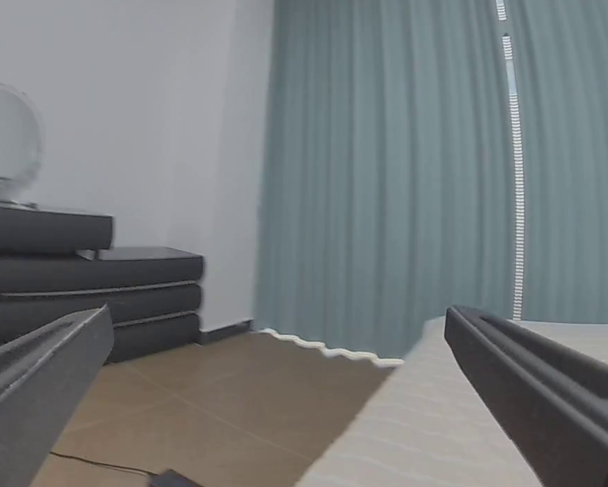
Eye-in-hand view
Input: 3.9 meters — is the spot at pixel (164,185) closer than that to the camera? (Y/N)
Output: Y
Input: So how far is the spot at pixel (408,151) from the spot at pixel (382,196)? Report lengths in metres.
Output: 0.30 meters
Input: Is the spot at pixel (408,151) less than 2.6 meters from the camera? (Y/N)
Output: Y
Input: Camera-to-spot at pixel (433,281) range? Report lengths in metres.
Output: 2.02 meters
Input: At what distance from the camera does the spot at pixel (246,375) appear? Report lengths in metres.
Output: 1.94 meters
Input: Straight-line distance, the spot at pixel (164,185) to the spot at pixel (433,281)? Report lengths in metres.
Output: 1.78 meters
Input: How far back from the lens is the spot at pixel (141,24)? Report lengths in metres.
Output: 1.91 meters
Input: Give me the range from the camera to the spot at pixel (382,196). Report lengths in metres.
Output: 2.14 meters
